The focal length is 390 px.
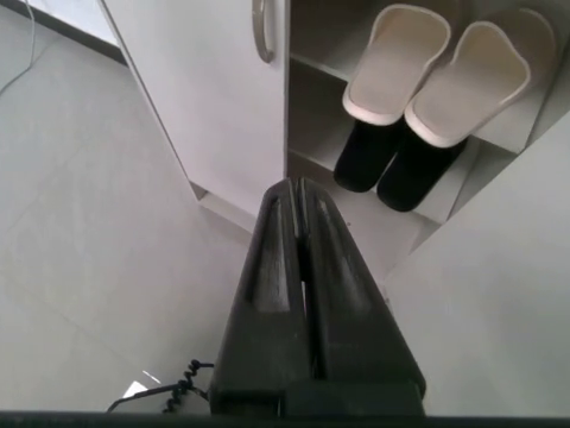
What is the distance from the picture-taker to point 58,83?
4.024 ft

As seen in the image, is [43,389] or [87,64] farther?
[87,64]

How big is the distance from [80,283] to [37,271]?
12.9cm

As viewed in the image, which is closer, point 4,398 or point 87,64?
point 4,398

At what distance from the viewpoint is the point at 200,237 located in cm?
102.2

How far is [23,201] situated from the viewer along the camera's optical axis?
3.525ft

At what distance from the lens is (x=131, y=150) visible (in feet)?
3.692

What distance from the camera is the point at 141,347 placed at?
3.040ft

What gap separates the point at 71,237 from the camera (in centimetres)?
102.9

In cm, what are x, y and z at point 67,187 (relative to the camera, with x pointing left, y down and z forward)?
(63.2, -7.8, 108.7)

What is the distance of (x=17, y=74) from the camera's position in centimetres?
125.3

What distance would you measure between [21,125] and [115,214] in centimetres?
47.6

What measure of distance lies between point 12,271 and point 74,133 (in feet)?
1.442

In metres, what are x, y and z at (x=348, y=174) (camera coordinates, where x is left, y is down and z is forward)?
(-0.106, -0.068, 0.661)

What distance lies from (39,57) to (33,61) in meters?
0.023

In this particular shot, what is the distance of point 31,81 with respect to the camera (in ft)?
4.060

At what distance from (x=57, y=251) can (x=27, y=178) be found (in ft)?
0.869

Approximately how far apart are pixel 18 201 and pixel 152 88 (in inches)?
32.33

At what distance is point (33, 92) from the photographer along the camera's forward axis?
4.004ft

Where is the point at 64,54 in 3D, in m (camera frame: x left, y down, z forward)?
(0.745, -0.540, 1.260)
